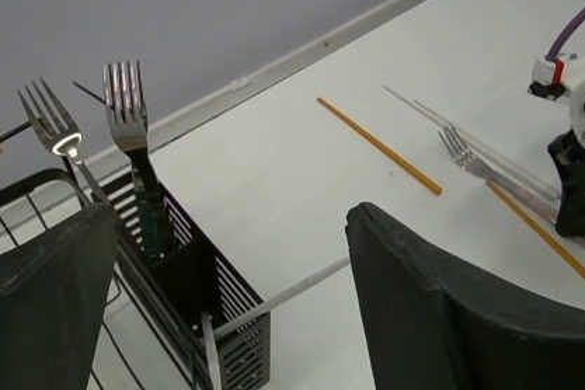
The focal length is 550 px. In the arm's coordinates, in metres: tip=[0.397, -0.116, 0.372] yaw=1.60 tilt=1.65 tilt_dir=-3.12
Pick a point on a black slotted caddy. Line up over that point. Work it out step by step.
Black slotted caddy: at (247, 345)
Going straight down, the gripper lands: below the picture
Error right in the picture ~ -0.014 m
Error up in the picture ~ 0.056 m
Picture right, in the arm's axes = (cos(yaw), sin(yaw)) = (cos(1.60), sin(1.60)) = (-0.029, 1.000)
Picture up, in the arm's axes = (-sin(yaw), cos(yaw)) = (-1.000, -0.029)
Move = error right * picture right + error up * picture up = -0.014 * (-0.029, 1.000) + 0.056 * (-1.000, -0.029) = (-0.056, -0.016) m
New position = tip + move = (0.397, -0.116) + (-0.056, -0.016) = (0.341, -0.132) m
Distance to move = sqrt((-0.056)**2 + (-0.016)**2) = 0.058 m
Lined up before moving (within 0.02 m)? 0.058 >= 0.02, so no
